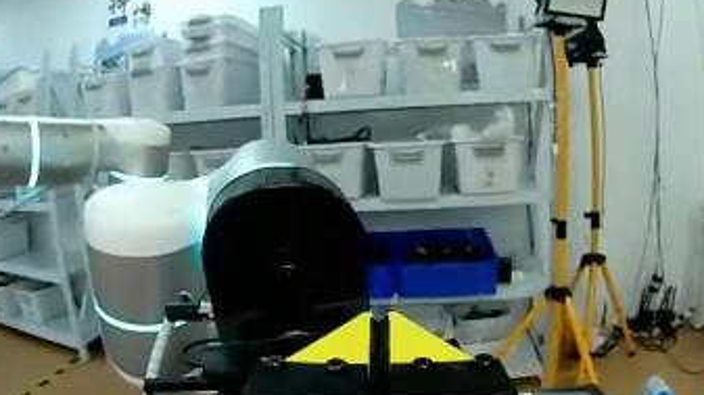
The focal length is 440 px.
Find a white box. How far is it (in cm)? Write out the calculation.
Pixel: (408, 166)
Opposite edges: (378, 172), (441, 169)
Size in pixels = sqrt((441 - 378)**2 + (172 - 169)**2) = 63 px
Real size ~ 24.5 cm
Depth = focal length * real size / size in pixels = 440 * 24.5 / 63 = 171.1 cm
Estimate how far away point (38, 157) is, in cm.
47.1
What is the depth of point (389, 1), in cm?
228.5
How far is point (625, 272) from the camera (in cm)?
225.1
